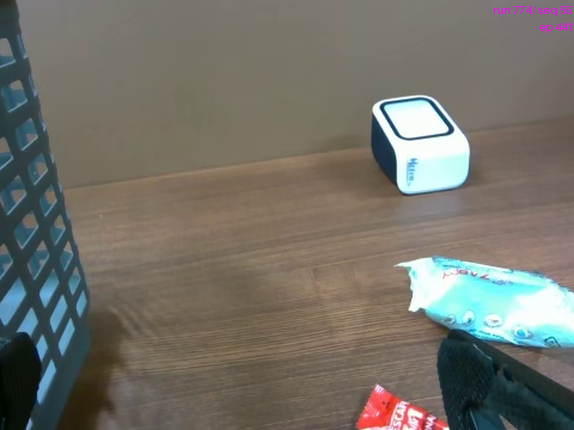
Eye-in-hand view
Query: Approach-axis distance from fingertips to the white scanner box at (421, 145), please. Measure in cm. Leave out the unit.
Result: 37.5
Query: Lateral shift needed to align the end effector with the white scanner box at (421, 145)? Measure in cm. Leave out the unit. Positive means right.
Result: +21.1
